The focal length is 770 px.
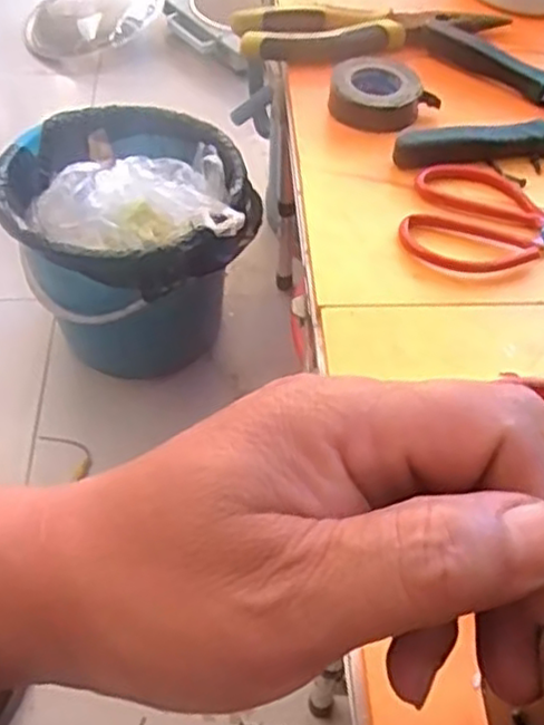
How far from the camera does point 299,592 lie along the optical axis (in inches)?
5.78

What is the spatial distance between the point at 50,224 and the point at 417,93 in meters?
0.531

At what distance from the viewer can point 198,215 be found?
817mm

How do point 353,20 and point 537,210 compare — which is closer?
point 537,210

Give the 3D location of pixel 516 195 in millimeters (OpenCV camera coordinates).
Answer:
(135, -92, 419)

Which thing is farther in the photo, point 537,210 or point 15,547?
point 537,210

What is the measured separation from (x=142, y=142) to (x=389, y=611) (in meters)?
0.875

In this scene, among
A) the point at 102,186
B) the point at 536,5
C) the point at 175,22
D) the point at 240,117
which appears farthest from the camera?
the point at 175,22

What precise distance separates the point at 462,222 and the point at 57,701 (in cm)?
61.7

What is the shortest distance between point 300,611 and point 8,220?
78.2 centimetres

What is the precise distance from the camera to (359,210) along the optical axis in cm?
40.4

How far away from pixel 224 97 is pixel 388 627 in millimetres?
1400

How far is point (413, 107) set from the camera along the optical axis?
1.463 feet

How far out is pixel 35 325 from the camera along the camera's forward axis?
111.4cm

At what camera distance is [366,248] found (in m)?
0.387

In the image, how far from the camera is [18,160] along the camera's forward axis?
0.911m

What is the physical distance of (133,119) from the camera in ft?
3.104

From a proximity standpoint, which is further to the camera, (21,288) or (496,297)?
(21,288)

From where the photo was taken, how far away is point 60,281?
0.858m

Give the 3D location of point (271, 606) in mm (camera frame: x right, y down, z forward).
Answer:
(0, 47, 147)

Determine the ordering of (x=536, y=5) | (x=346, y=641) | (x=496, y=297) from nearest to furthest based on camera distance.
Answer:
(x=346, y=641) → (x=496, y=297) → (x=536, y=5)

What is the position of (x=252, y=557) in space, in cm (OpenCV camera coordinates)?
(-0.4, 3.9, 15.1)

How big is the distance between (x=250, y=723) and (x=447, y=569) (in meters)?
0.672
